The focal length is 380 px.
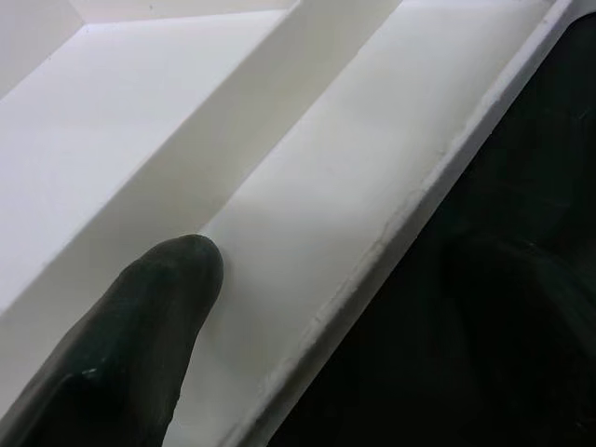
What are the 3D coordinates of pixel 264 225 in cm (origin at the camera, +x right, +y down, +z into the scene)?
(-1.1, 0.1, 11.5)

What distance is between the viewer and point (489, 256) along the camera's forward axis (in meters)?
0.082

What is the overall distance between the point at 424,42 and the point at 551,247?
0.082 meters

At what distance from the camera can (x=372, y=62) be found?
5.25 inches

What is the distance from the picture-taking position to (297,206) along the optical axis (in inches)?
4.54

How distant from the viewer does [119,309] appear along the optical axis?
6.1 centimetres

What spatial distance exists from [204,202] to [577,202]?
0.099 metres

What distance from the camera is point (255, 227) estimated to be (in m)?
0.115

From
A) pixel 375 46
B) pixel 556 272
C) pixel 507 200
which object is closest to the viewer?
pixel 556 272

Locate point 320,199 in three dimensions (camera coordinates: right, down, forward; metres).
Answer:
(0.006, -0.007, 0.115)

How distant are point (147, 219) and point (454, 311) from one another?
0.082 m

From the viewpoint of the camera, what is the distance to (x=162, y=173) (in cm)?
10.6

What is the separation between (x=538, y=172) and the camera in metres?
0.099

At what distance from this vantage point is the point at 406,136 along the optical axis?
0.115 metres

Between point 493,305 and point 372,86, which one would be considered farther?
point 372,86

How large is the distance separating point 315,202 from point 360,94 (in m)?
0.043

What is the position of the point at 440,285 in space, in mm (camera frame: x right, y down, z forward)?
(34, 15, 92)

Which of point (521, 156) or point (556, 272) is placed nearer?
point (556, 272)

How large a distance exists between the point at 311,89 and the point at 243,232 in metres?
0.055

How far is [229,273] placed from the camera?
10.9cm

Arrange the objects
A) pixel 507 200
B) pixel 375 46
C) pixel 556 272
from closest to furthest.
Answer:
pixel 556 272, pixel 507 200, pixel 375 46

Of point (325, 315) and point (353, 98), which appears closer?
point (325, 315)

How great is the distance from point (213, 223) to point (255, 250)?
16 mm
